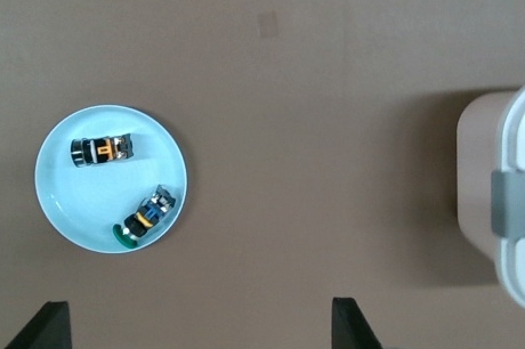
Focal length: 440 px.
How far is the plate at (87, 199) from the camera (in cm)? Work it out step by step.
True size: about 18.7 cm
Edges: (35, 179), (186, 179)
Apparent size = 186 - 35 = 151 px
Depth = focal length * true size / apparent size = 440 * 18.7 / 151 = 54.5 cm
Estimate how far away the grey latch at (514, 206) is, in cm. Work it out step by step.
True size: about 6.4 cm
Edges: (514, 171), (514, 240)
Apparent size = 240 - 171 = 69 px
Depth = focal length * true size / apparent size = 440 * 6.4 / 69 = 40.8 cm
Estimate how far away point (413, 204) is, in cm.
56.4
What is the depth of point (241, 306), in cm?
57.9
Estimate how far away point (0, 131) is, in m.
0.552
